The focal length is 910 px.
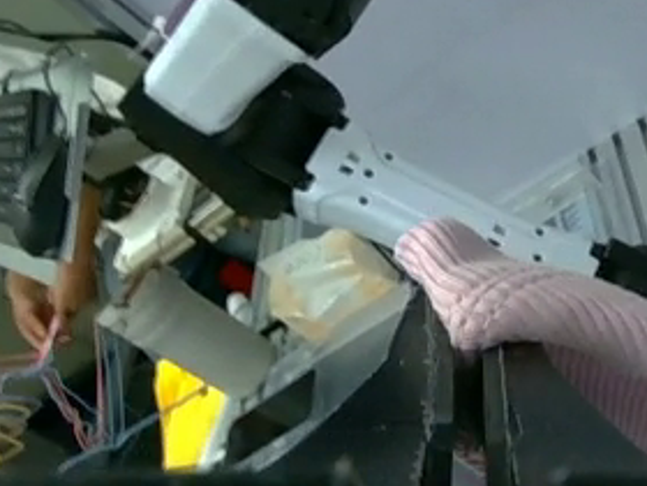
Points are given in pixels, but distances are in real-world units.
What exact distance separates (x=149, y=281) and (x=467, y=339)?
0.95m

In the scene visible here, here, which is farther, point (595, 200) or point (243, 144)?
point (595, 200)

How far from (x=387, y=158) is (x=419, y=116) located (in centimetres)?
28.3

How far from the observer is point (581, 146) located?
0.88 meters

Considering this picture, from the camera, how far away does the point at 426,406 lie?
0.09m

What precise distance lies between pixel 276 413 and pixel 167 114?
540 millimetres

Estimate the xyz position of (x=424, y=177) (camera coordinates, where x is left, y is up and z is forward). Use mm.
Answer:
(-66, 43, 586)

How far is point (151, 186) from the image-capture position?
5.099ft

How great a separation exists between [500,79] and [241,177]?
1.141 ft

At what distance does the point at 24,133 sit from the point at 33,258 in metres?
0.11

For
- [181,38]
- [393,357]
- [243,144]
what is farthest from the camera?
[243,144]

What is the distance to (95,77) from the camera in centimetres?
82.0

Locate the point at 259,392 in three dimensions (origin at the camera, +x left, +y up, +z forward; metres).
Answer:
(0.069, -0.171, 1.092)

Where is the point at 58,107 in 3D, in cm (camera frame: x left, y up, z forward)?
(22.6, 11.9, 82.9)

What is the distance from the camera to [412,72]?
2.715ft

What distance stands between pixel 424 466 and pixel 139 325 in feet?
3.21

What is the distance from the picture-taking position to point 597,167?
0.85 metres

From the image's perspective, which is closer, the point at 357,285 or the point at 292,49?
the point at 292,49

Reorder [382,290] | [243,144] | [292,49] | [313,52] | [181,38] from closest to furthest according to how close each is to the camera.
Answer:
[313,52] → [292,49] → [181,38] → [243,144] → [382,290]

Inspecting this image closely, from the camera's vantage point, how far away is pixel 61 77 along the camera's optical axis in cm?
83.5

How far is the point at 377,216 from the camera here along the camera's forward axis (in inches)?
22.54

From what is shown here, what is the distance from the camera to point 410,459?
79 mm

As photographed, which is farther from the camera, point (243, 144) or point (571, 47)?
point (571, 47)
